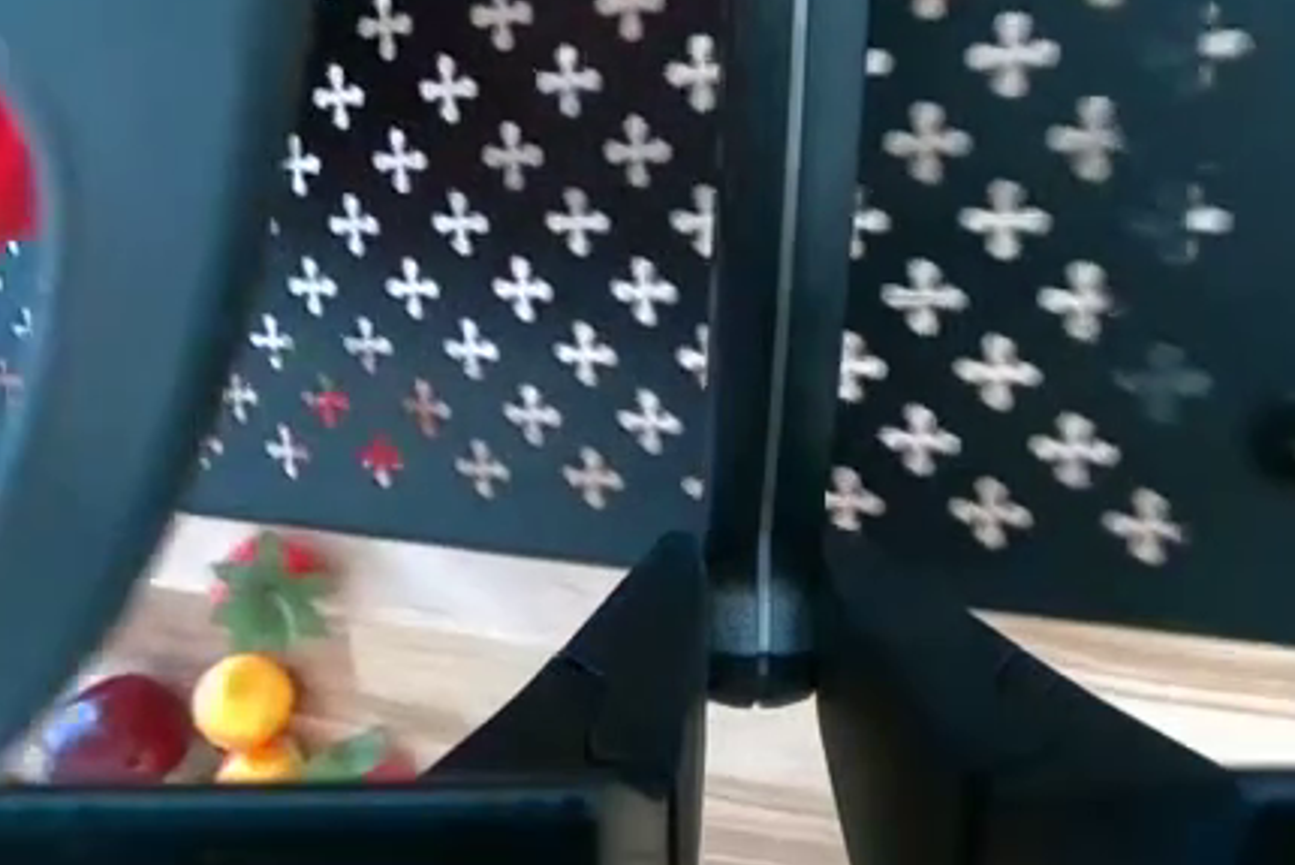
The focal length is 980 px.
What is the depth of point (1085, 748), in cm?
6.1
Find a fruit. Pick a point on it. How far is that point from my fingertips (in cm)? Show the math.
Where the fingertips would meet: pixel (772, 566), depth ≈ 10.9 cm
Fruit: pixel (245, 688), depth ≈ 33.1 cm
Ahead = object depth - fingertip depth = 33.1 - 10.9 = 22.2 cm
Right of the fingertips ≈ -15.8 cm
Down from the fingertips ≈ 8.0 cm
Total distance = sqrt(ahead^2 + right^2 + down^2) = sqrt(22.2^2 + (-15.8)^2 + 8.0^2) = 28.4 cm
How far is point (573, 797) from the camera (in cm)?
3.5
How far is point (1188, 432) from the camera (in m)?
0.099
